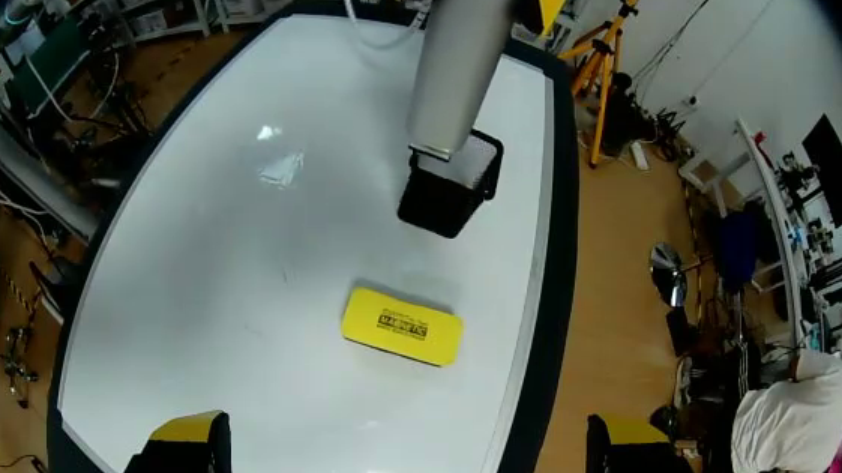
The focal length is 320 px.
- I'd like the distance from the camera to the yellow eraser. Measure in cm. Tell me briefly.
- The z-distance from the camera to the yellow eraser is 28.7 cm.
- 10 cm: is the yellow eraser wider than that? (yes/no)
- no
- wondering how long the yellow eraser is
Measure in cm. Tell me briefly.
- From one end to the other, the yellow eraser is roughly 10.9 cm.
